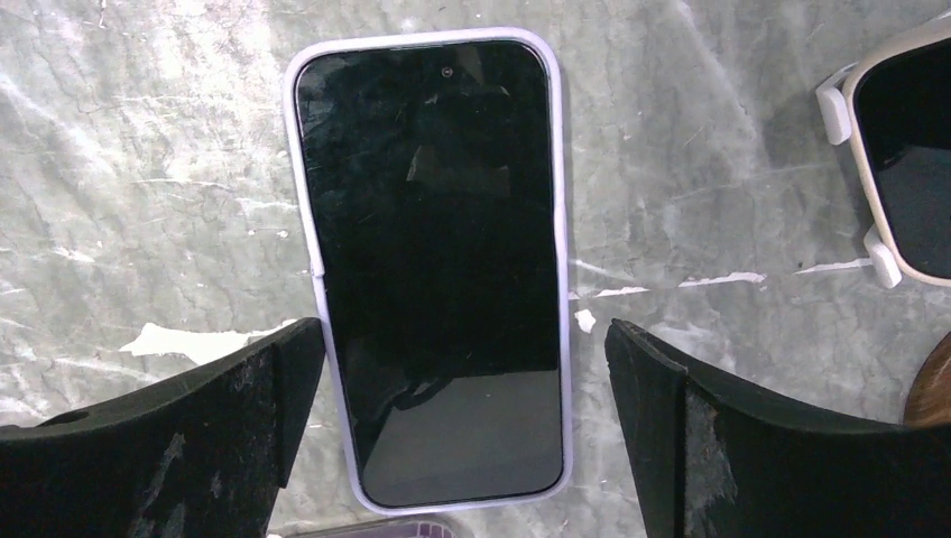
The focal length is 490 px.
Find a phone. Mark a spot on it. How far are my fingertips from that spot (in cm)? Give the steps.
Where the fingertips would meet: at (465, 328), depth ≈ 14.9 cm
Phone: at (424, 111), depth ≈ 13.8 cm
Ahead = object depth - fingertip depth = 13.8 - 14.9 = -1.1 cm
Right of the fingertips ≈ -1.1 cm
Down from the fingertips ≈ -6.3 cm
Straight-line distance = √(ahead² + right² + down²) = √((-1.1)² + (-1.1)² + (-6.3)²) = 6.5 cm
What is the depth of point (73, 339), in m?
0.154
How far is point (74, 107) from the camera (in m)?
0.136
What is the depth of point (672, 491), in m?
0.096
